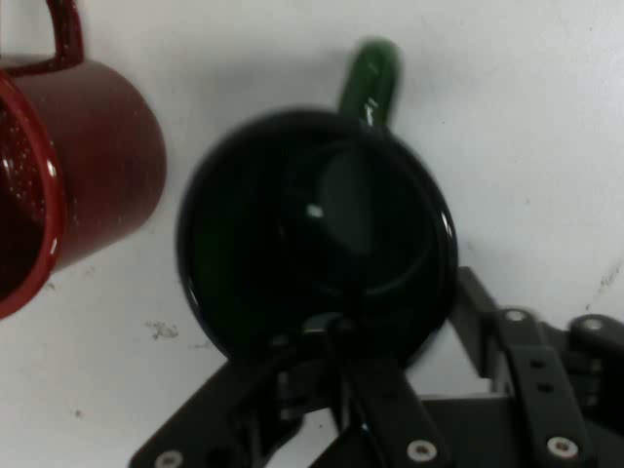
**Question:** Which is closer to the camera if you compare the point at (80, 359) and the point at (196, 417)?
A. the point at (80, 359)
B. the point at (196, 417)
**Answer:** B.

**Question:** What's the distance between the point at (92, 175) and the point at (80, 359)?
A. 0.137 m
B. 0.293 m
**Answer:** A.

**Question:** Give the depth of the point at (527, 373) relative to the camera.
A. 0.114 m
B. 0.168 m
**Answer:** A.

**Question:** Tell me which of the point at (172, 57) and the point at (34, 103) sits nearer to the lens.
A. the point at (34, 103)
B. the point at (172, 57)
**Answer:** A.

